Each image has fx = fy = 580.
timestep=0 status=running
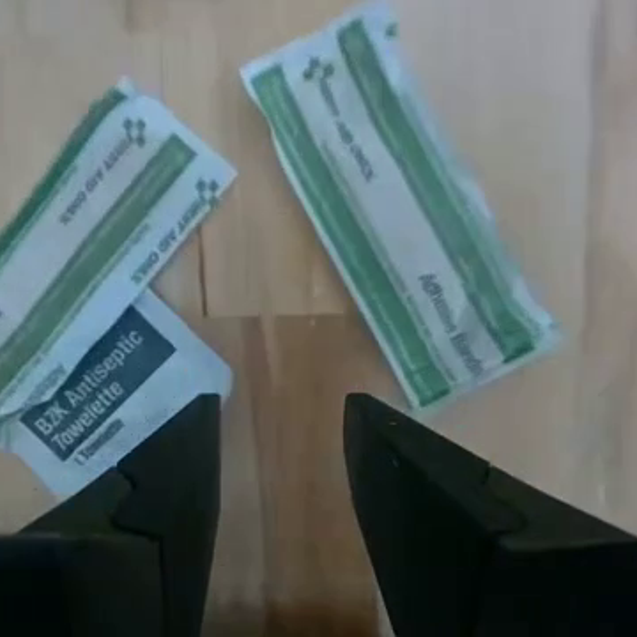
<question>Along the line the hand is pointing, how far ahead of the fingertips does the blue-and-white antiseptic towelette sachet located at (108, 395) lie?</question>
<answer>0.018 meters from the fingertips.</answer>
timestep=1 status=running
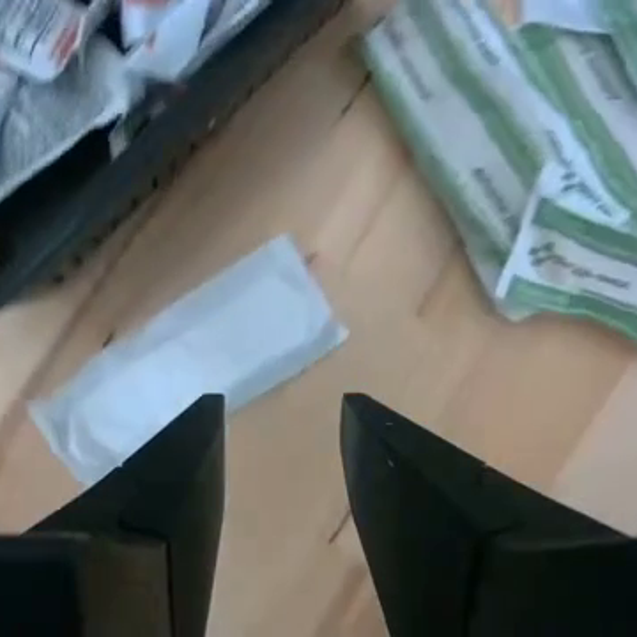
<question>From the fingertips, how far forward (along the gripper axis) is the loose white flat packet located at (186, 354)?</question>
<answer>Roughly 0.047 meters.</answer>
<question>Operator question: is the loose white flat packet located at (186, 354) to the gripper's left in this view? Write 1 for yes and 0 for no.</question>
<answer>1</answer>
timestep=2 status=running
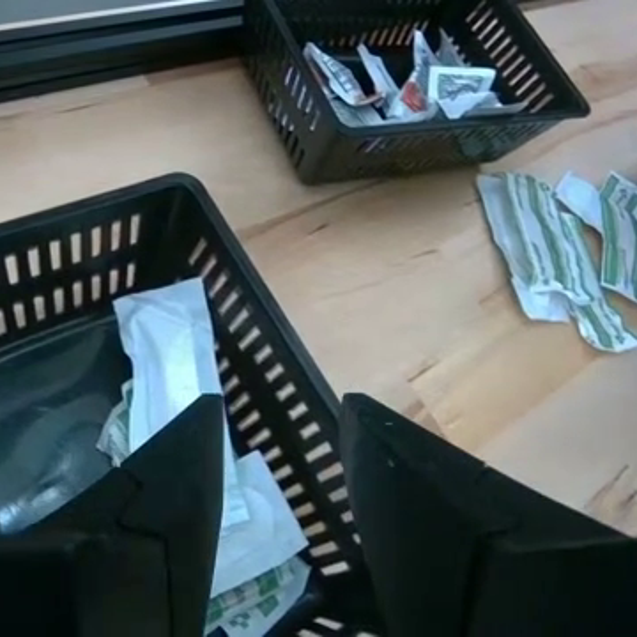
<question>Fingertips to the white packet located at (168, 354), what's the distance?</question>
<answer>0.088 meters from the fingertips.</answer>
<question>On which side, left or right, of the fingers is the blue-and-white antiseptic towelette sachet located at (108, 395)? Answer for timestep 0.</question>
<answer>Left for the blue-and-white antiseptic towelette sachet located at (108, 395).</answer>
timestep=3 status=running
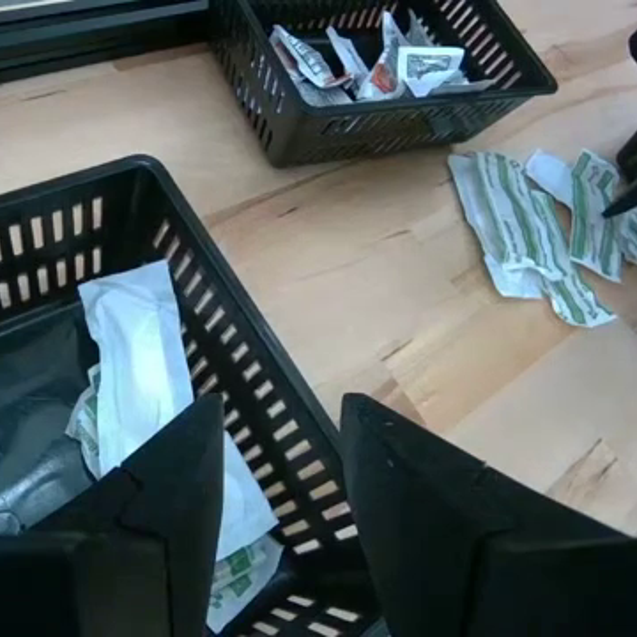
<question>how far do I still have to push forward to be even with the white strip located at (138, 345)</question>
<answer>That'd be 0.079 meters.</answer>
